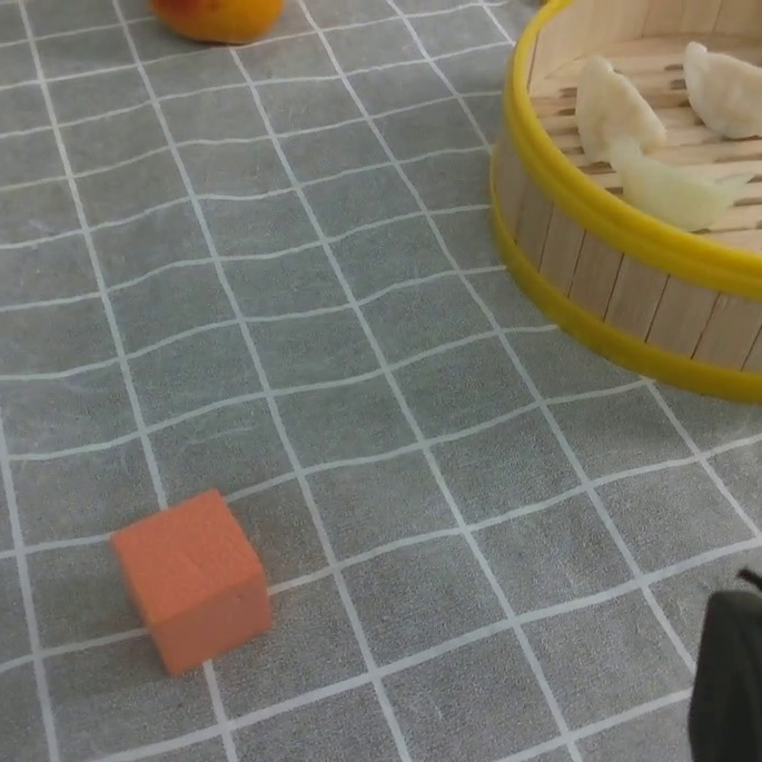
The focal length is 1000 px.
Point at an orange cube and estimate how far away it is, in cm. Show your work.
Location: (190, 577)
Endpoints: (162, 511), (230, 649)
Size in the image = sqrt((230 - 162)**2 + (649 - 511)**2) = 154 px
Real size ~ 4.9 cm
Distance = focal length * real size / size in the image = 1000 * 4.9 / 154 = 31.8 cm
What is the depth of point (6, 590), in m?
0.330
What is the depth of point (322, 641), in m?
0.326
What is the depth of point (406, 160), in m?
0.482
